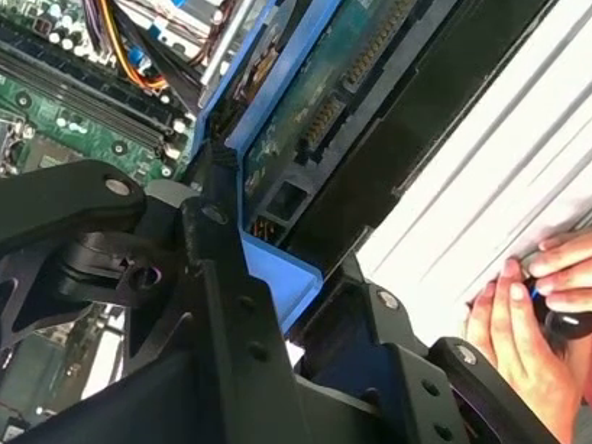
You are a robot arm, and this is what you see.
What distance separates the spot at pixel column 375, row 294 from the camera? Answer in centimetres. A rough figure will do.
13 centimetres

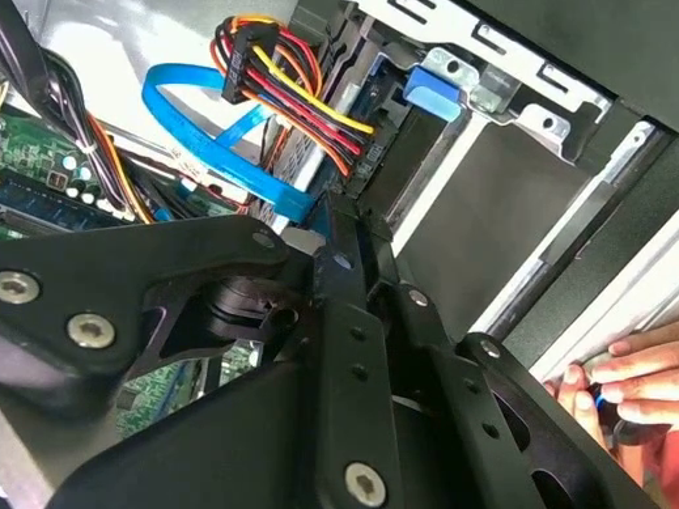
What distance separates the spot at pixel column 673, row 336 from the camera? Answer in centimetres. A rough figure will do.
41 centimetres

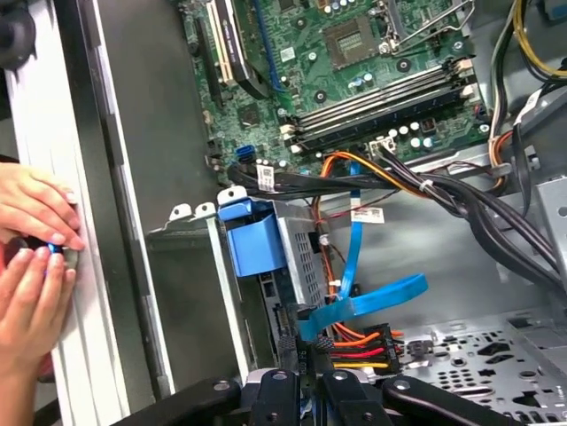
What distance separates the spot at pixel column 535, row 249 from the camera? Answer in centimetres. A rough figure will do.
18 centimetres

